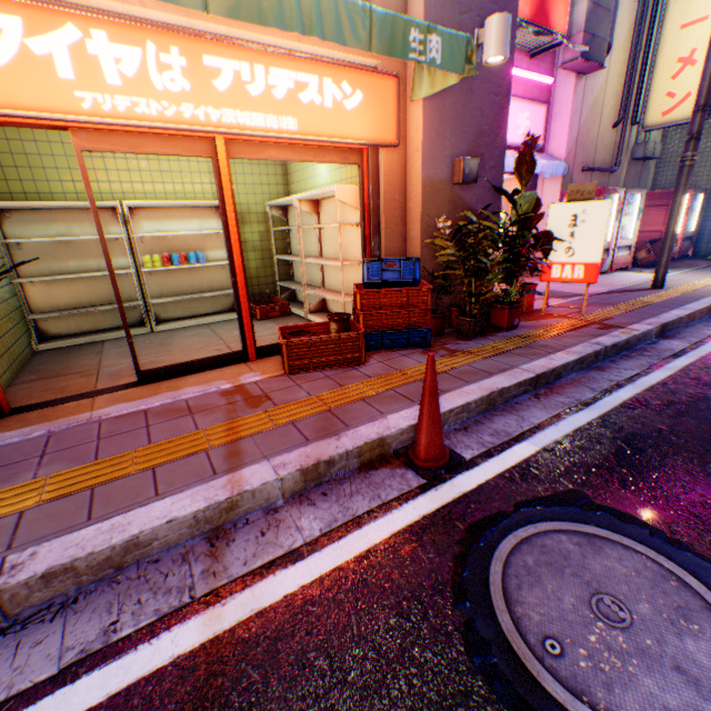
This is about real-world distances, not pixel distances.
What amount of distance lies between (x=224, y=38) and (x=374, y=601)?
14.9 feet

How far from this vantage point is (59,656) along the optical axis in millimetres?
1547

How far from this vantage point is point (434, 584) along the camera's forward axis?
1.79 m

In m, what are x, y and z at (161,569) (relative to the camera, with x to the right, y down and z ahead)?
(-1.05, 1.15, 1.92)

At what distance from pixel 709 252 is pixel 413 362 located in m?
13.9

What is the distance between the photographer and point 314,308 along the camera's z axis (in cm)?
636

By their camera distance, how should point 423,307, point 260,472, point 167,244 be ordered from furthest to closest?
point 167,244 → point 423,307 → point 260,472

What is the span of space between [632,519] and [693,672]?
32.6 inches

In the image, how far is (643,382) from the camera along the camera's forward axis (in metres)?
3.80

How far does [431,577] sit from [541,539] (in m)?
0.69

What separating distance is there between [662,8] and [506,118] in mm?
8324

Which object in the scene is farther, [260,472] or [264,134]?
[264,134]

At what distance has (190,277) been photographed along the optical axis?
6355mm

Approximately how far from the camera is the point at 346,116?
13.2ft

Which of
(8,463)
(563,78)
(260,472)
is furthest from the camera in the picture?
(563,78)

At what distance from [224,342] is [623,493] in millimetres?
4754

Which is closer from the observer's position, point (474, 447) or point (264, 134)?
point (474, 447)

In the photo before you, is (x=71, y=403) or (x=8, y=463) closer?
(x=8, y=463)

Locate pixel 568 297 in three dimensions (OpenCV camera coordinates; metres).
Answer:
(4.20, -1.15, 7.02)

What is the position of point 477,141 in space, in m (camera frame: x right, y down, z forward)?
(1.65, -2.91, 4.83)

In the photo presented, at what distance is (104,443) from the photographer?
2.76m

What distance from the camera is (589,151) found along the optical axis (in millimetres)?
9180

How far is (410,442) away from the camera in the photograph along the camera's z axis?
2.88 m
